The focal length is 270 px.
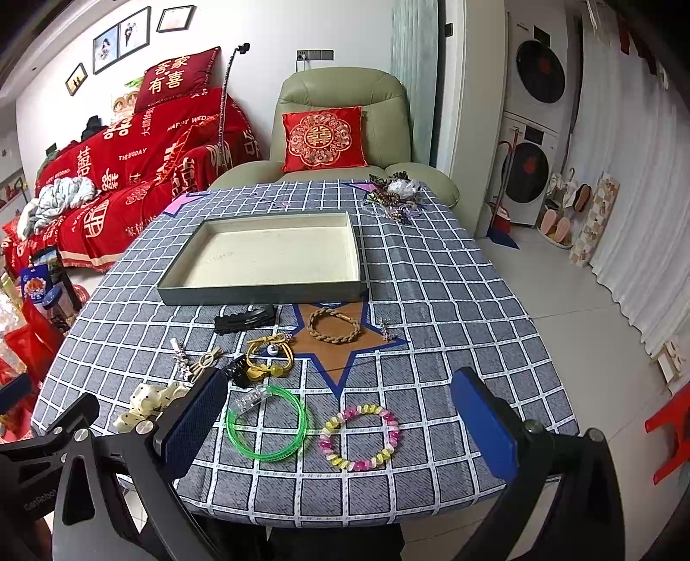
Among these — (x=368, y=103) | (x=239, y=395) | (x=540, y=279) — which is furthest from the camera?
(x=540, y=279)

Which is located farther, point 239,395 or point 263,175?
point 263,175

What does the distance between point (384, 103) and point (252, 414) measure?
5.145 ft

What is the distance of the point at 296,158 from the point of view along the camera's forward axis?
1.160 meters

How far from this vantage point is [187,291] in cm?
32.4

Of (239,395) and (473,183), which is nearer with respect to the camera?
(239,395)

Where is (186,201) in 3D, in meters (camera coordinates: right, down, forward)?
(-0.449, -0.276, 0.658)

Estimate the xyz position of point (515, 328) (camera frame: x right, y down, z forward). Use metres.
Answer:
(0.246, 0.046, 0.306)

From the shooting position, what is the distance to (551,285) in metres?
1.284

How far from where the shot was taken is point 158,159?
1.342 meters

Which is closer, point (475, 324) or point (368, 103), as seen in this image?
point (475, 324)

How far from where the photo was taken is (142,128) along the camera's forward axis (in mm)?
1239

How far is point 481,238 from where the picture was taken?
162.4 centimetres

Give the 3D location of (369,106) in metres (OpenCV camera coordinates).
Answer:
(0.175, -1.046, 1.196)

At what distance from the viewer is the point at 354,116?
3.766ft

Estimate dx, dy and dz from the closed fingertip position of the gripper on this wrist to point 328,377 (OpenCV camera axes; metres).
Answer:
(-0.011, 0.050, 0.139)

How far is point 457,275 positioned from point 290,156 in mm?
1091

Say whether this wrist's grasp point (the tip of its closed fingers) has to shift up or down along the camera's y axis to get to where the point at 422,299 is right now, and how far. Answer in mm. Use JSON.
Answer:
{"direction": "up", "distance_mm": 30}

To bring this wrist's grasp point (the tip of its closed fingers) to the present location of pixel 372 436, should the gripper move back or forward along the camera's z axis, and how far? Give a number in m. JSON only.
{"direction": "forward", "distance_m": 0.092}

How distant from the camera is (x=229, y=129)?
4.418 feet

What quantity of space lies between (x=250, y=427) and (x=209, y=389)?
0.536ft

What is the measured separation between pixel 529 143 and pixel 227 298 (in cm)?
206.8

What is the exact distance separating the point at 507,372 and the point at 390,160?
4.246 feet

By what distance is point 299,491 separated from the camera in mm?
180

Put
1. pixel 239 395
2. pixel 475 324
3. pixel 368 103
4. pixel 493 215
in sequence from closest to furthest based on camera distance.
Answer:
pixel 239 395, pixel 475 324, pixel 368 103, pixel 493 215

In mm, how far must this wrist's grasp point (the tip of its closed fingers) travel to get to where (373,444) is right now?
137

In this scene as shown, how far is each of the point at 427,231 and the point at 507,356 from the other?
307 millimetres
